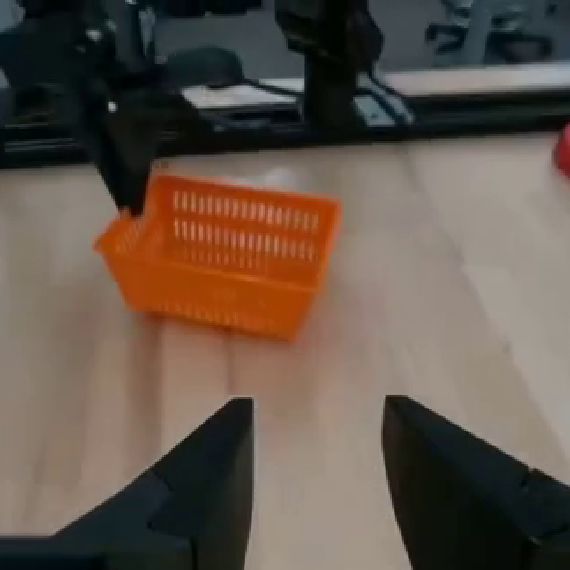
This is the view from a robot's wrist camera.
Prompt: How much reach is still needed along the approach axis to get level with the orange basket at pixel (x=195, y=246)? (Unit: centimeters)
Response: 34.7 cm along the approach axis.

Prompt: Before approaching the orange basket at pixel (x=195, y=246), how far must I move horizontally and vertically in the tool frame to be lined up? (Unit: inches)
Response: It's 2.5 in to the left and 1.9 in down in the gripper's frame.

